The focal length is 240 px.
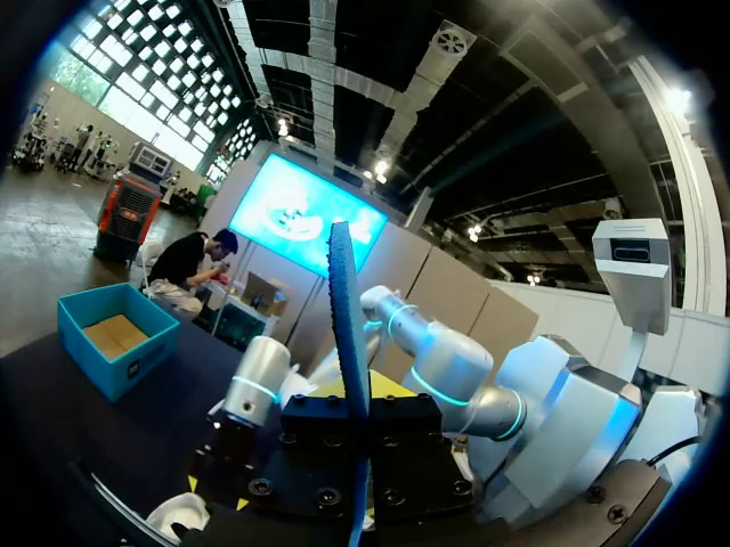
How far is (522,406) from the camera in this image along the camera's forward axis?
0.381m

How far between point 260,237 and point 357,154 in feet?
22.637

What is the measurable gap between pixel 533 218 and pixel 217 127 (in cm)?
1059.8

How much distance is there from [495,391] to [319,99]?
672.1 cm

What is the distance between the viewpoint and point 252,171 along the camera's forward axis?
7.081 ft

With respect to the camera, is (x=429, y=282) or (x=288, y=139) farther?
(x=288, y=139)

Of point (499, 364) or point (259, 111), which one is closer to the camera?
point (499, 364)

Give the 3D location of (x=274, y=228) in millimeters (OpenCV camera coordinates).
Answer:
(-640, -366, 1632)

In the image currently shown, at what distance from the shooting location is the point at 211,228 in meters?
2.136

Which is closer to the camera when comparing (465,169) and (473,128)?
(473,128)

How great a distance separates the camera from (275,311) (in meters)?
1.812

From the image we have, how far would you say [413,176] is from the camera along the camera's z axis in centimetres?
692.7

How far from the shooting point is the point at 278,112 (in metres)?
6.359

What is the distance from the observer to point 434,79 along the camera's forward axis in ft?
9.609

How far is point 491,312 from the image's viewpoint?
88.80 inches

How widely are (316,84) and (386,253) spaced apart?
509.0cm

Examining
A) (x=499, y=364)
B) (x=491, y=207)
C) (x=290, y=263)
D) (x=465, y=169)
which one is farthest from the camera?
(x=491, y=207)

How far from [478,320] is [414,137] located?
16.807 feet

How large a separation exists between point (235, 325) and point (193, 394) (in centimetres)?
134.4

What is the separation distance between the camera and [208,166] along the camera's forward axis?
659.5cm

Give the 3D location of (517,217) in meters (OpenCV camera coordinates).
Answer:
(4.418, -1.783, 5.740)

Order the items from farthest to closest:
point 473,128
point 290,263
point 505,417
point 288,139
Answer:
point 288,139 → point 473,128 → point 290,263 → point 505,417

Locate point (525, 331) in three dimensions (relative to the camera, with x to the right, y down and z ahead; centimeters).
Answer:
(185.3, 59.3, 226.5)
